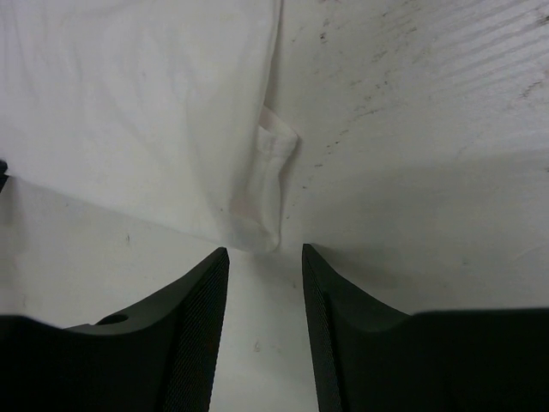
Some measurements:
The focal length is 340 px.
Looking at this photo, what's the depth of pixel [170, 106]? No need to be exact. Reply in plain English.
Pixel [170, 106] is at a depth of 182mm.
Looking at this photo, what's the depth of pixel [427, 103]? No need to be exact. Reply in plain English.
Pixel [427, 103] is at a depth of 112mm.
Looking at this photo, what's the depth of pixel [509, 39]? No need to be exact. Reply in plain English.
Pixel [509, 39] is at a depth of 97mm.
